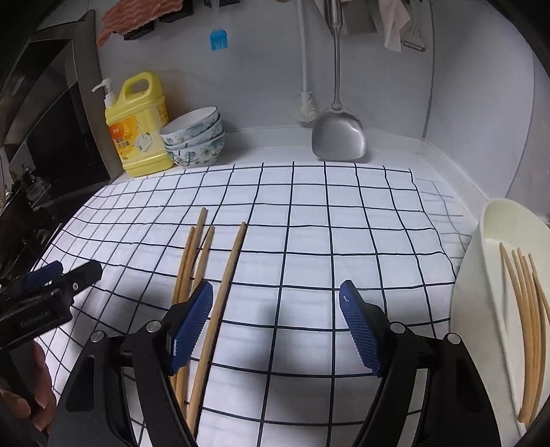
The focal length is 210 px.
the depth at the white black-gridded cloth at (309, 224)? (Unit: mm)
Answer:
239
What distance separates the point at (388, 256) from the camera? (Unit: mm)
Answer:
196
camera to the point at (344, 200) distance pls
(Unit: mm)
Answer:
264
